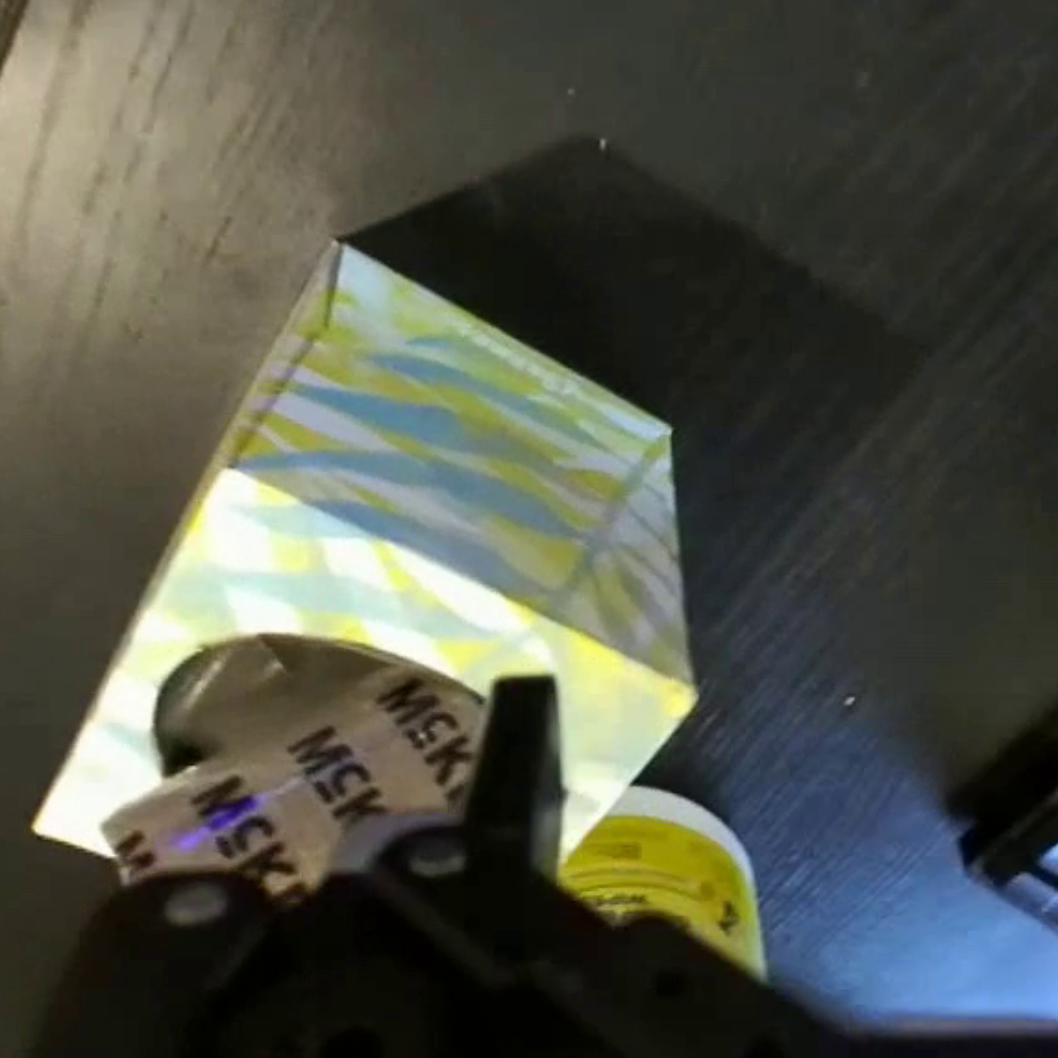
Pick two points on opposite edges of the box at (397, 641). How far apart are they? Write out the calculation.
Real size ≈ 10.3 cm
Edges: (180, 532), (642, 766)
Apparent size = √((642 - 180)² + (766 - 532)²) = 518 px
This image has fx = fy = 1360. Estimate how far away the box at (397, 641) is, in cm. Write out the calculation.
Depth = focal length × real size / apparent size = 1360 × 10.3 / 518 = 27.0 cm
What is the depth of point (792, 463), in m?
0.386
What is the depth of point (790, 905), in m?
0.480
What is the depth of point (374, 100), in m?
0.346
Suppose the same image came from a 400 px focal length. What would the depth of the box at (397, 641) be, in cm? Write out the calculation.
Depth = focal length × real size / apparent size = 400 × 10.3 / 518 = 8.0 cm
